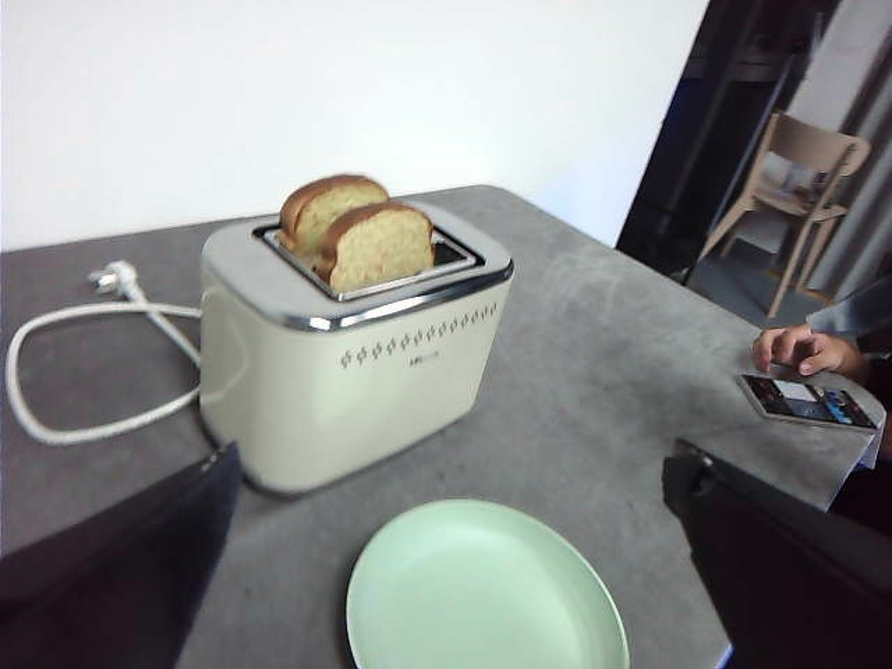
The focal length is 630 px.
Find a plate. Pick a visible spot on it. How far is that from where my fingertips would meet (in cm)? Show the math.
Where the fingertips would meet: pixel (456, 462), depth ≈ 13.3 cm
Plate: pixel (466, 584), depth ≈ 48.1 cm
Forward = object depth − fingertip depth = 48.1 − 13.3 = 34.8 cm
Right of the fingertips ≈ 0.7 cm
Down from the fingertips ≈ 16.3 cm
Straight-line distance = √(forward² + right² + down²) = √(34.8² + 0.7² + 16.3²) = 38.4 cm
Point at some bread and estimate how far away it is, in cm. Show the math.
Pixel: (377, 243)
Opposite edges: (364, 207), (383, 281)
Size in pixels = √((383 − 364)² + (281 − 207)²) = 76 px
Real size ≈ 6.0 cm
Distance from the camera = focal length × real size ÷ size in pixels = 630 × 6.0 ÷ 76 = 49.7 cm
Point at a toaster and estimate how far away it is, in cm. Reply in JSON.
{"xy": [324, 382], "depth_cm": 45.0}
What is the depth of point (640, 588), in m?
0.522
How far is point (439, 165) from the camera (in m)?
1.161
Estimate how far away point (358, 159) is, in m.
1.022
